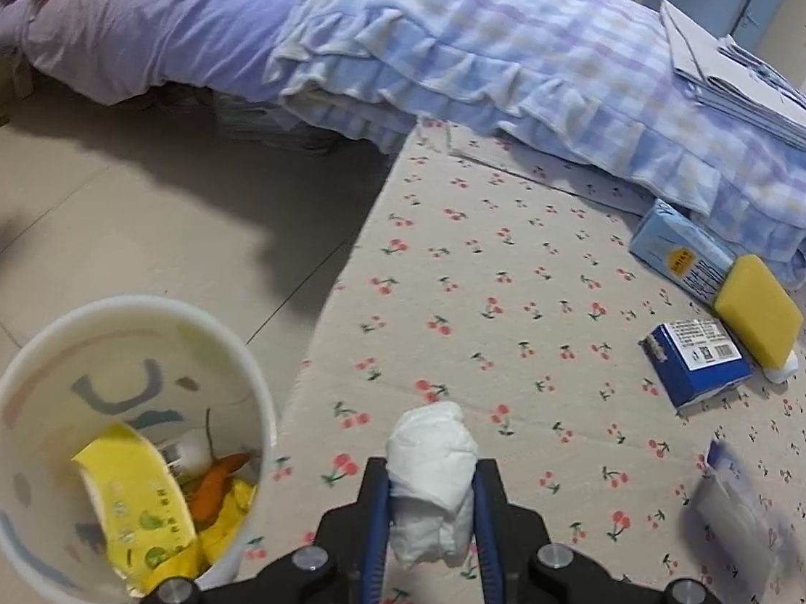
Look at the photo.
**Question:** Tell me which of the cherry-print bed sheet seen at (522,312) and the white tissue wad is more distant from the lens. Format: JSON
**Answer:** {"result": "cherry-print bed sheet"}

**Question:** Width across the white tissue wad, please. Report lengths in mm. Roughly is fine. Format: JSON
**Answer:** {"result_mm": 20}

